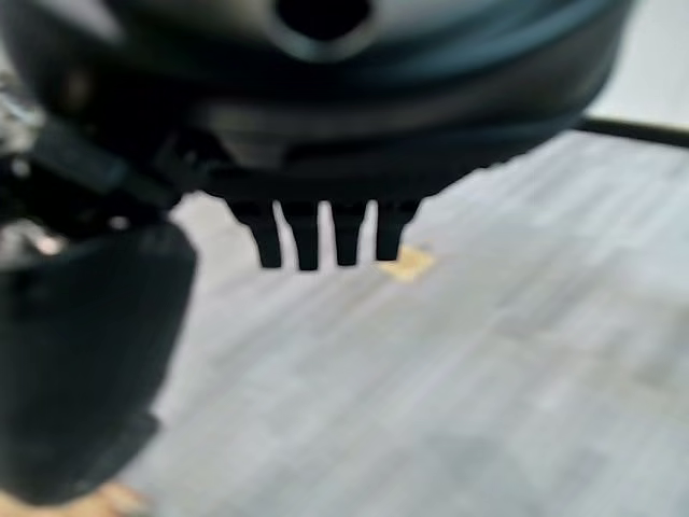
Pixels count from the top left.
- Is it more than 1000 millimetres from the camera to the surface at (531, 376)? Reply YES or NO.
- NO.
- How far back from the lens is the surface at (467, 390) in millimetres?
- 602 millimetres.
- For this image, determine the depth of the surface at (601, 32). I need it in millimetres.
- 45 millimetres.
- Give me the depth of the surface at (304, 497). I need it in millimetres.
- 553 millimetres.
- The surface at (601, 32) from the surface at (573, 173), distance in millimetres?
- 1104 millimetres.
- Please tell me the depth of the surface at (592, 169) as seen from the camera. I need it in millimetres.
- 922 millimetres.
